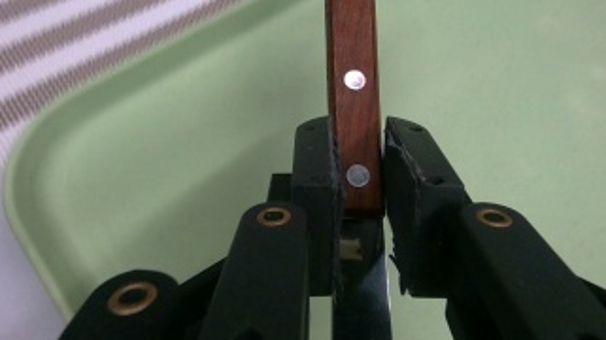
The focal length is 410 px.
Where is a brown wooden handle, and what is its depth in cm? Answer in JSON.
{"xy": [353, 112], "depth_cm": 9.7}
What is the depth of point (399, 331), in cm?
13.1
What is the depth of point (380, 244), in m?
0.090
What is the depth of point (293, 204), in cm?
7.4
